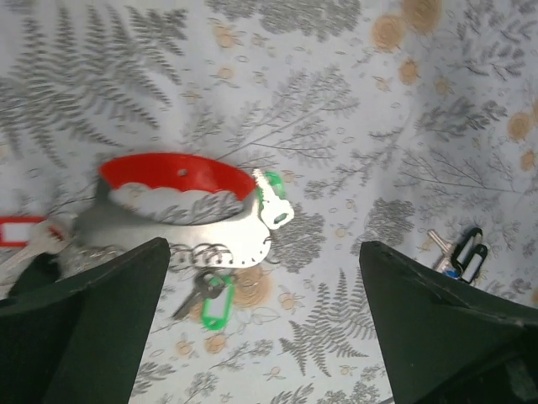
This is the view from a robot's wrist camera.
Suppose a robot must pull the red curved clip near (183, 172), not push it, so it lines up with the image centre. Which side of the red curved clip near (183, 172) should the gripper hold, left or right?
[A] left
[B] right
Answer:
[B] right
If you read the image row by row starting at the top edge, which of the red curved clip near (183, 172) or the bare silver key near (204, 290) comes up first?
[A] the bare silver key
[B] the red curved clip
Answer:
[B] the red curved clip
